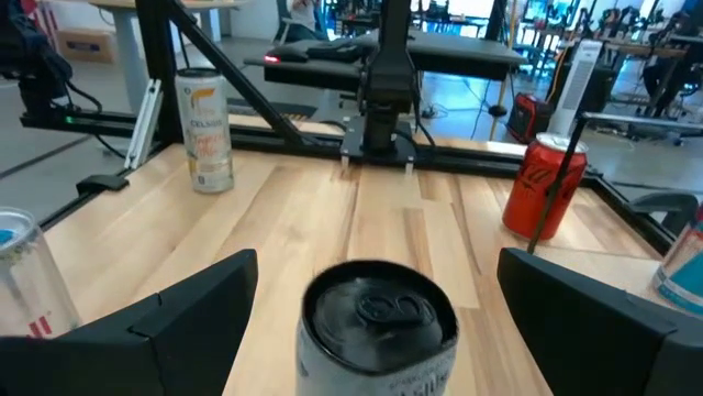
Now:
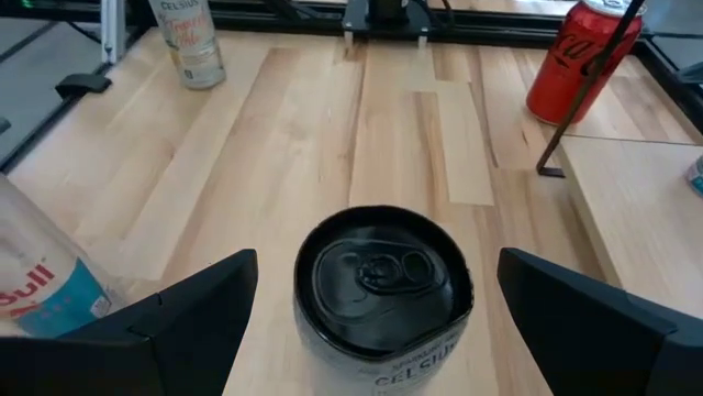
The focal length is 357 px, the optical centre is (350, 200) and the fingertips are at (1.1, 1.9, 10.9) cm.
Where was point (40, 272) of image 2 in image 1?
[41, 324]
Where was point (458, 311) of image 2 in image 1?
[447, 338]
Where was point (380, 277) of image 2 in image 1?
[376, 311]
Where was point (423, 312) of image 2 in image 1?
[415, 342]
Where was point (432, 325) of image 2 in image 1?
[423, 350]
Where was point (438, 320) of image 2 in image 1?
[429, 347]
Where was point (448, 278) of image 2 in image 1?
[436, 318]
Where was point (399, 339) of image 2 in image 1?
[393, 360]
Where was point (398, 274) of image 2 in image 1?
[393, 310]
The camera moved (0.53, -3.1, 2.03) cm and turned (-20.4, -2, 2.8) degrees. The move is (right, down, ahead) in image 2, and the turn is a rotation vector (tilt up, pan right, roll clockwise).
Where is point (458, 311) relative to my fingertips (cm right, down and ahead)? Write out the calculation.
In image 1: (447, 338)
Lens distortion: small
Without the rotation = (447, 338) rotated by (20.4, 2, -2.8) degrees = (457, 200)
Disparity in y = 200 − 311 = -111 px
Pixels from centre = 200 − 200 = 0 px
Depth = (focal length × move down − pixels from centre × move ahead) ÷ disparity = (357 × (-3.1) − 0 × 2.03) ÷ (-111) = (-1106.7 − 0) ÷ (-111) = -1106.7 ÷ (-111) = 10.0 cm
Right of the camera = (x − centre x) × depth ÷ focal length = (458 − 350) × 10.0 ÷ 357 = 3.0 cm
Down from the camera = (y − centre y) × depth ÷ focal length = (311 − 200) × 10.0 ÷ 357 = 3.1 cm
Offset = (right, down, depth) − fingertips = (3.0, 3.1, 10.0) − (1.1, 1.9, 10.9) = (1.9, 1.2, -0.9) cm
Between the fingers? maybe
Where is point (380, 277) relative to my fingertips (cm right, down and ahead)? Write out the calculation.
In image 1: (376, 311)
Lens distortion: small
Without the rotation = (376, 311) rotated by (20.4, 2, -2.8) degrees = (389, 179)
Disparity in y = 179 − 277 = -98 px
Pixels from centre = 179 − 200 = -21 px
Depth = (focal length × move down − pixels from centre × move ahead) ÷ disparity = (357 × (-3.1) − (-21) × 2.03) ÷ (-98) = (-1106.7 − (-42.63)) ÷ (-98) = -1064.07 ÷ (-98) = 10.9 cm
Right of the camera = (x − centre x) × depth ÷ focal length = (380 − 350) × 10.9 ÷ 357 = 0.9 cm
Down from the camera = (y − centre y) × depth ÷ focal length = (277 − 200) × 10.9 ÷ 357 = 2.4 cm
Offset = (right, down, depth) − fingertips = (0.9, 2.4, 10.9) − (1.1, 1.9, 10.9) = (-0.2, 0.5, 0.0) cm
Between the fingers? yes
